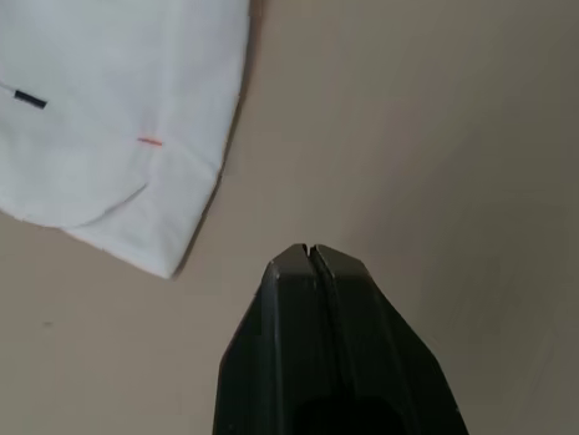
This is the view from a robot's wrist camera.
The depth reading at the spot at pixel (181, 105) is 15.8 centimetres.
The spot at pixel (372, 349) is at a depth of 6.6 centimetres.
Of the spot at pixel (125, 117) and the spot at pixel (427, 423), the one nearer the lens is the spot at pixel (427, 423).
